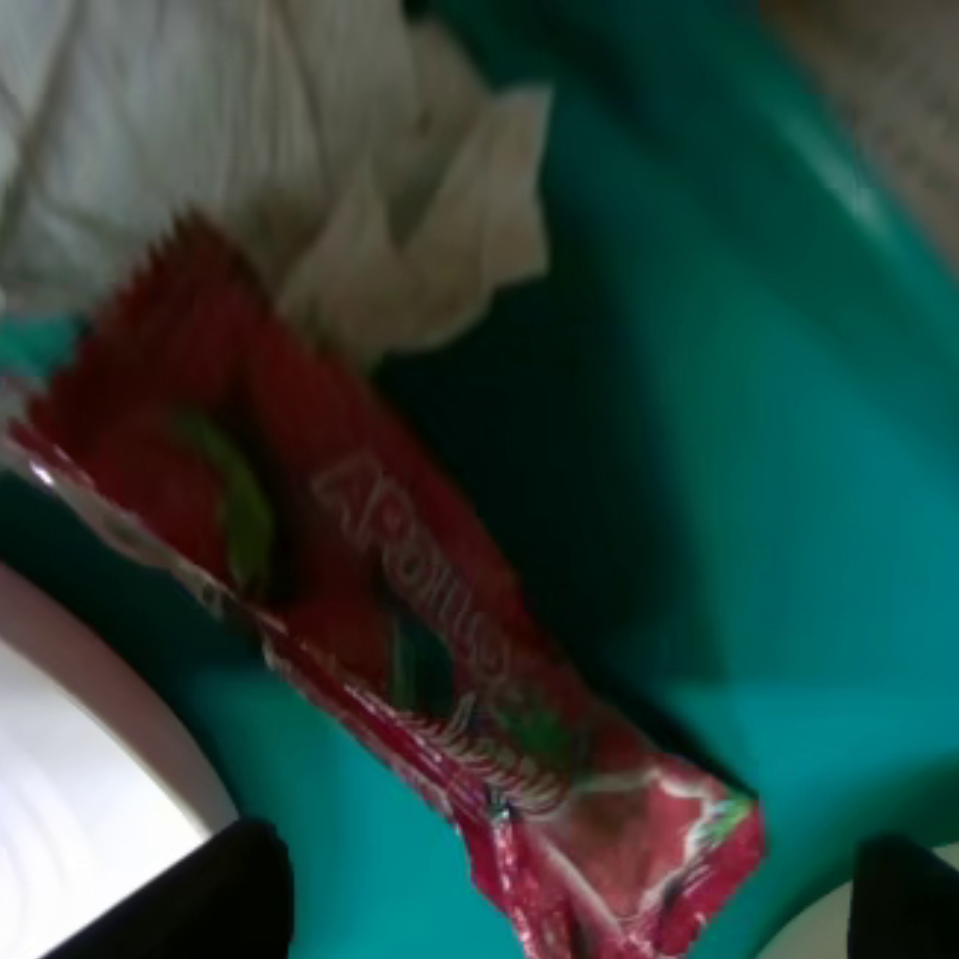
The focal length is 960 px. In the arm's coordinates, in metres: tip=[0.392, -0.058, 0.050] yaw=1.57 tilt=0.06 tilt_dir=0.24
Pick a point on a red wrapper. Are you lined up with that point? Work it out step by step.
Red wrapper: at (222, 445)
Spot straight below the gripper: (563, 767)
Offset right in the picture ≈ -0.027 m
Offset up in the picture ≈ 0.045 m
Picture right, in the arm's axes = (cos(yaw), sin(yaw)) = (cos(1.57), sin(1.57)) = (0.001, 1.000)
Picture up, in the arm's axes = (-sin(yaw), cos(yaw)) = (-1.000, 0.001)
Move = offset right × picture right + offset up × picture up = -0.027 × (0.001, 1.000) + 0.045 × (-1.000, 0.001) = (-0.045, -0.027) m
Goal = tip + move = (0.392, -0.058) + (-0.045, -0.027) = (0.347, -0.085) m
Length of the move = √((-0.045)² + (-0.027)²) = 0.052 m
Lined up (within 0.02 m)? 0.052 ≥ 0.02, so no
